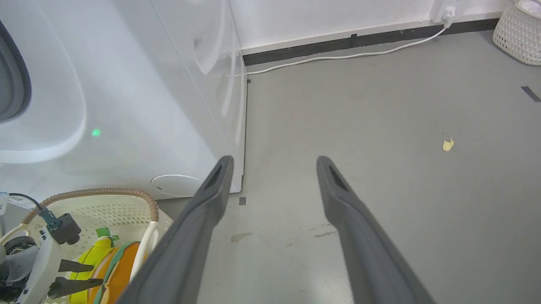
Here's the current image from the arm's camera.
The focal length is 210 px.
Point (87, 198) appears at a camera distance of 39.7 centimetres.
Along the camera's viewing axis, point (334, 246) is 41.1 centimetres out.
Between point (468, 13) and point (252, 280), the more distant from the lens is point (468, 13).
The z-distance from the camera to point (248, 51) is 74.1 centimetres.
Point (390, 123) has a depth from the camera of 55.1 centimetres.
